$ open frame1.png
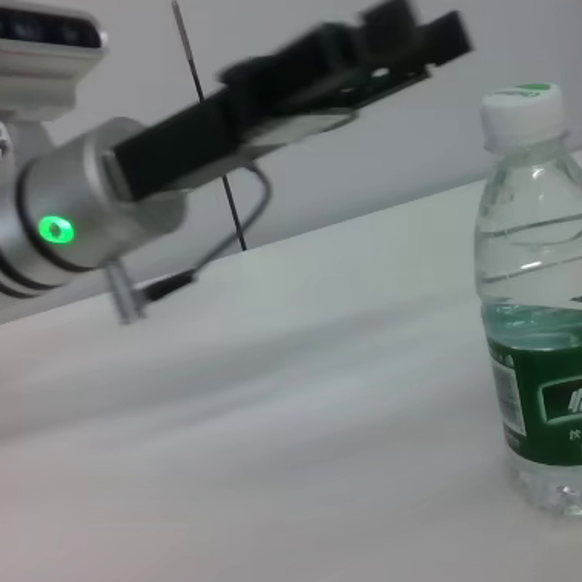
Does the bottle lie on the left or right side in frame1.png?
right
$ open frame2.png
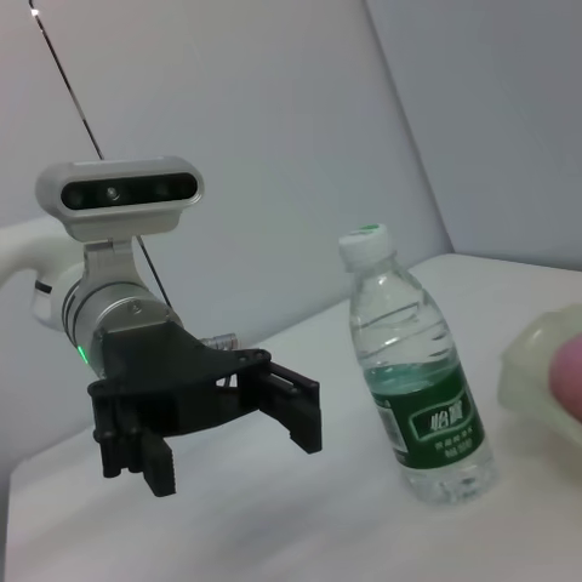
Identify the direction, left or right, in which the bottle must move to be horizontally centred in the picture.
left
